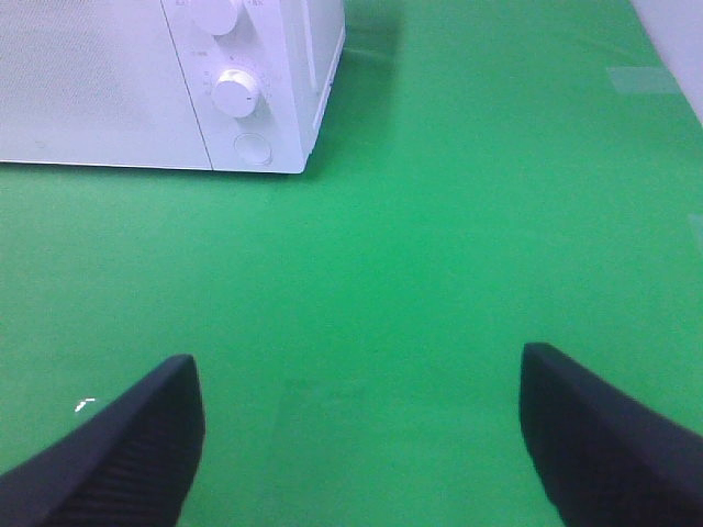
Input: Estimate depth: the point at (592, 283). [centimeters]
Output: About 46.3cm
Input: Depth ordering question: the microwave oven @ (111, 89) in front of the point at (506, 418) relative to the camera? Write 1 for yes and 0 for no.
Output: 0
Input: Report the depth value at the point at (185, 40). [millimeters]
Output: About 442mm
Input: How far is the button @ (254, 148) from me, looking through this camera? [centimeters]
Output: About 51.1cm
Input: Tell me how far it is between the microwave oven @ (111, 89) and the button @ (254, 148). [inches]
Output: About 5.2in
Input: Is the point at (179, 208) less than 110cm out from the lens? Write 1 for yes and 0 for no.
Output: 1
